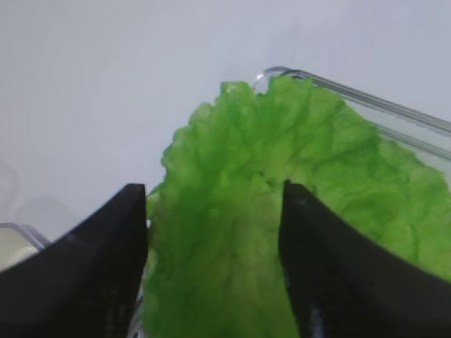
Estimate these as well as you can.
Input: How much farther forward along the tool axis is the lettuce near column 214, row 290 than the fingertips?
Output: 0.4 in
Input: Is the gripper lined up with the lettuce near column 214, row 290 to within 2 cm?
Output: No
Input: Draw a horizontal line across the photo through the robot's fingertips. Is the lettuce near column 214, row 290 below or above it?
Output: Below
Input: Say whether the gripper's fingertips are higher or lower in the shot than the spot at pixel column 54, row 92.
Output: Lower
